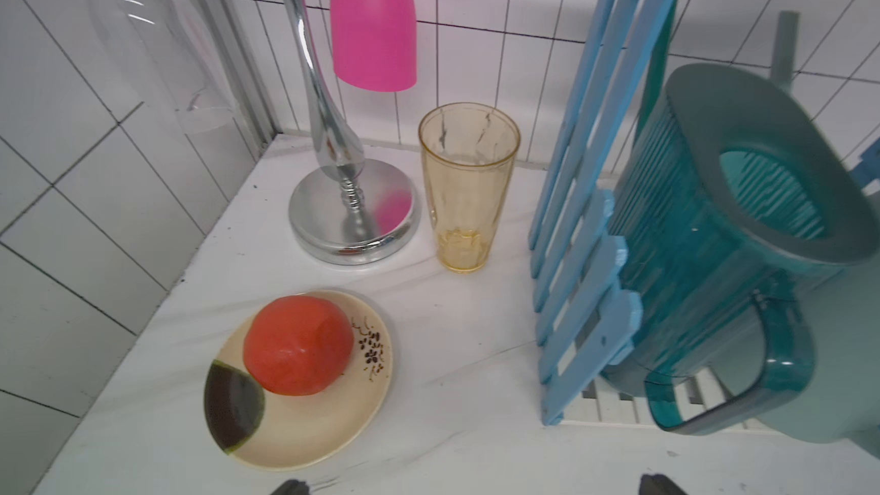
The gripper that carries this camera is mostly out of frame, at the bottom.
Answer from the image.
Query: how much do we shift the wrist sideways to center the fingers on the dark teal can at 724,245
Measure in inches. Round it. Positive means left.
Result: -5
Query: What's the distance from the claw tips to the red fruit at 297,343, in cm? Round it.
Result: 20
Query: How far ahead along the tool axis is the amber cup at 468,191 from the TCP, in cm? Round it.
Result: 22
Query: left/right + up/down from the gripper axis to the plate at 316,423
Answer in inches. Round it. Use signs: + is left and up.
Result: [5, -5]
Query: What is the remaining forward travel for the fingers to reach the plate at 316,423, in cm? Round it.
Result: 14
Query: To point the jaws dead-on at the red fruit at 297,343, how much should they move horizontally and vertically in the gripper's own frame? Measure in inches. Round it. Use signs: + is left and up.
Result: [5, -2]
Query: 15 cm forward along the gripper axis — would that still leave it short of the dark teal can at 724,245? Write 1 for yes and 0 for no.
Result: 0
